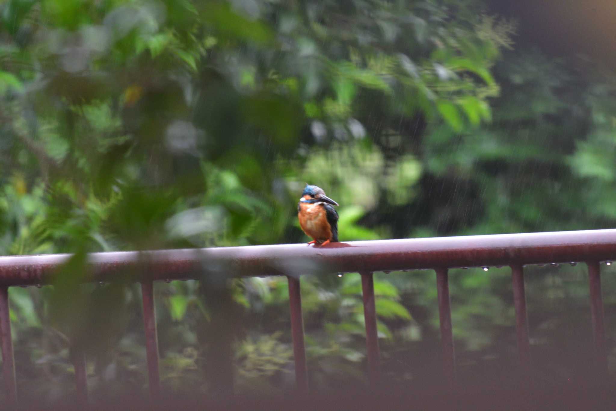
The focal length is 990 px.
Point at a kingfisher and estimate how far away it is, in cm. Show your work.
Position in the image: (318, 216)
Edges: (308, 184), (327, 244)
Size in the image = sqrt((327 - 308)**2 + (244 - 184)**2) = 63 px
Actual size ~ 11.7 cm
Depth = focal length * actual size / size in the image = 990 * 11.7 / 63 = 183.9 cm
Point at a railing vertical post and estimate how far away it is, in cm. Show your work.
Position in the image: (297, 334)
Edges: (292, 277), (302, 392)
Size in the image = sqrt((302 - 292)**2 + (392 - 277)**2) = 115 px
Actual size ~ 19.5 cm
Depth = focal length * actual size / size in the image = 990 * 19.5 / 115 = 167.9 cm
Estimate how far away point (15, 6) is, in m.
1.189
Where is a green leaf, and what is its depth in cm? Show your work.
Position in the image: (472, 69)
Edges: (449, 60), (495, 81)
Size in the image = sqrt((495 - 449)**2 + (81 - 60)**2) = 51 px
Actual size ~ 10.9 cm
Depth = focal length * actual size / size in the image = 990 * 10.9 / 51 = 211.6 cm
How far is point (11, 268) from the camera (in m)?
1.644
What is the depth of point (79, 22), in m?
1.111
